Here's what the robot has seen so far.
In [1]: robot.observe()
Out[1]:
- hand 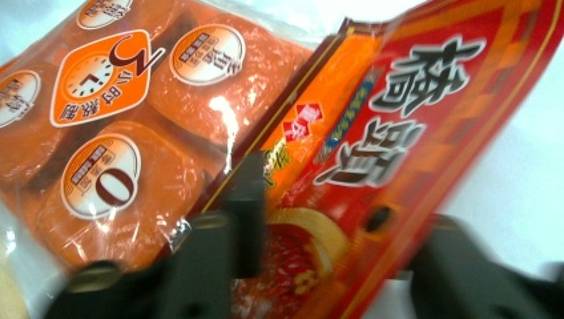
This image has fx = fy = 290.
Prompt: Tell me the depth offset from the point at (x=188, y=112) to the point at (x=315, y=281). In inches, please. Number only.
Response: -1.1

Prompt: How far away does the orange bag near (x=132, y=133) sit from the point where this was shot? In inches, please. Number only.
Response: 4.7

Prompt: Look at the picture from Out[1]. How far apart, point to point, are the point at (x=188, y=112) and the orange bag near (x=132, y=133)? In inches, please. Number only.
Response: 1.0

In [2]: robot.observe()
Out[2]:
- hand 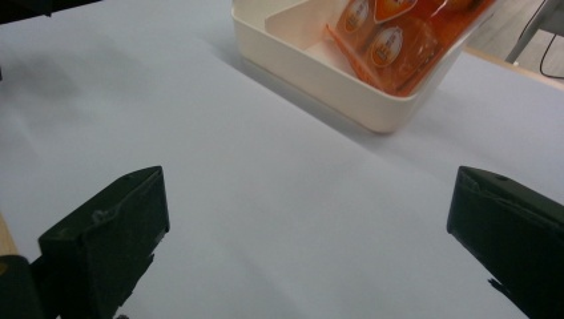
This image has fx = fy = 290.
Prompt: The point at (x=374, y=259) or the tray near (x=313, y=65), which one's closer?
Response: point at (x=374, y=259)

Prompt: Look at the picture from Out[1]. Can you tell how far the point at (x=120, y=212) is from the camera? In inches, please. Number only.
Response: 4.3

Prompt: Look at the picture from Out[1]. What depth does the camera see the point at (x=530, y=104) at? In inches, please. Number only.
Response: 4.7

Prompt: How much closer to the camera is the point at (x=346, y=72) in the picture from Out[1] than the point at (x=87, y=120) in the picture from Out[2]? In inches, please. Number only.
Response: 6.4

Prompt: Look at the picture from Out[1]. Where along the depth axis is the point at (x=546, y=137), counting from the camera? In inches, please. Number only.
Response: 4.5

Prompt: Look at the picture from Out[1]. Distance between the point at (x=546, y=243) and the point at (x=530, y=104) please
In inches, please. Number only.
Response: 2.2

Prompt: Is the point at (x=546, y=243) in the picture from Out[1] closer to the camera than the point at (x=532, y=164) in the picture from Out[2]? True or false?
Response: true

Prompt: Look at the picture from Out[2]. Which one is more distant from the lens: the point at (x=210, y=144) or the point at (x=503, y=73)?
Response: point at (x=503, y=73)

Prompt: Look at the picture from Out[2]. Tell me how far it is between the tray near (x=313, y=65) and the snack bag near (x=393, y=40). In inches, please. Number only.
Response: 3.0

